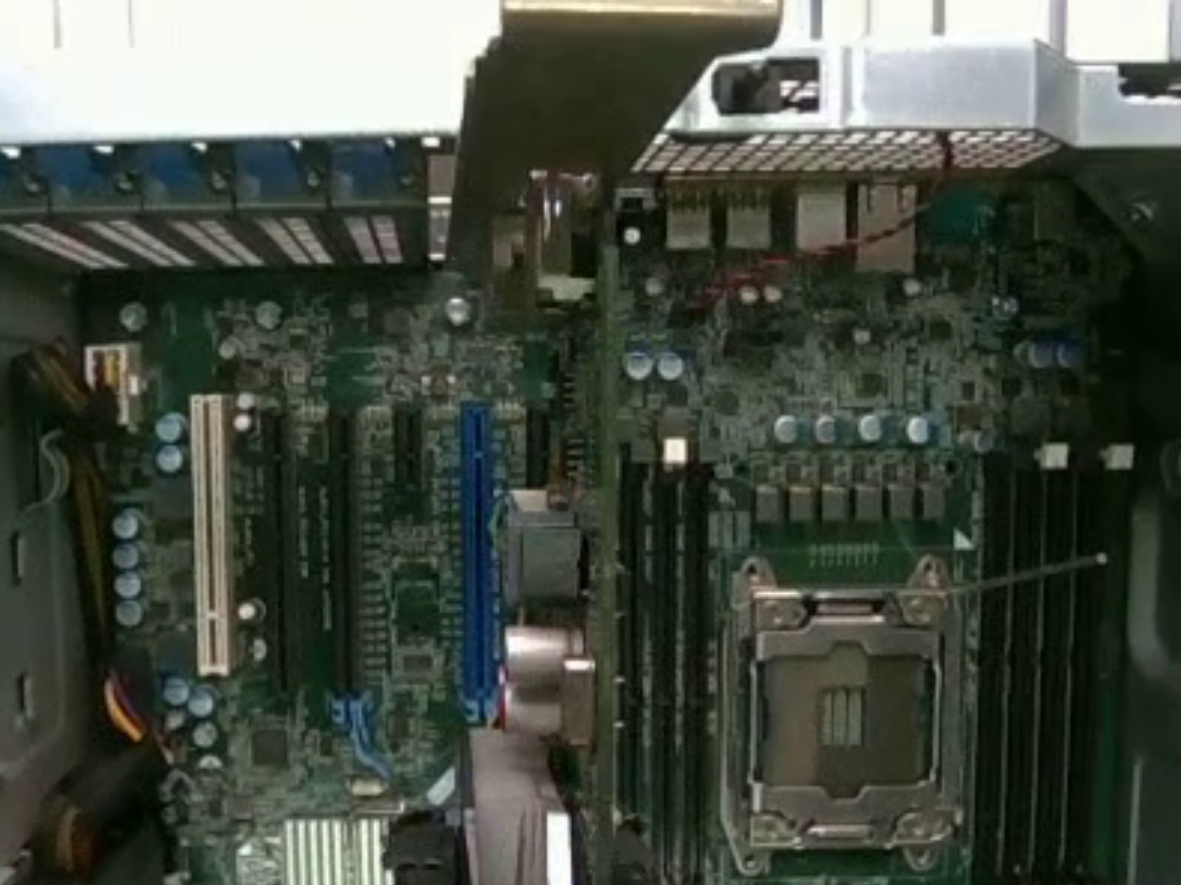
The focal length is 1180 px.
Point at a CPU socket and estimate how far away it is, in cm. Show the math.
Position in the image: (847, 674)
Endpoints: (839, 589), (844, 849)
Size in pixels = √((844 - 839)² + (849 - 589)²) = 260 px
Physical size ≈ 8.4 cm
Distance from the camera = focal length × physical size / size in pixels = 1180 × 8.4 / 260 = 38.1 cm
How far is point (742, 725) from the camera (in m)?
0.37
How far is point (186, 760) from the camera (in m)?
0.37
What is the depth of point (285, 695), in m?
0.37
